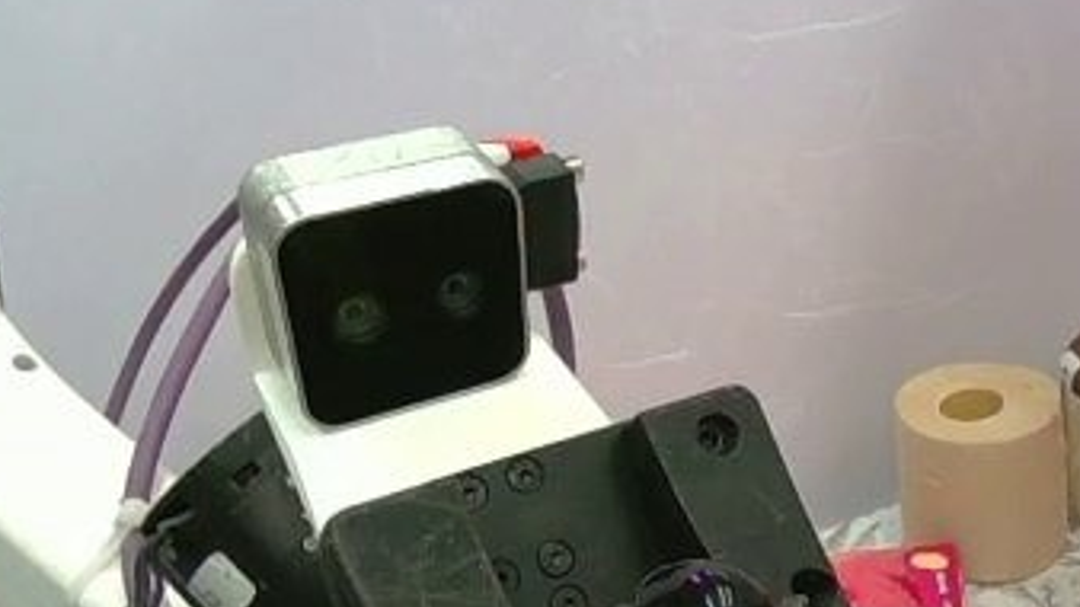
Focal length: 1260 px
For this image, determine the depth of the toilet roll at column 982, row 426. approximately 0.766 m
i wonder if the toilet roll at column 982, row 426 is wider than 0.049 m yes
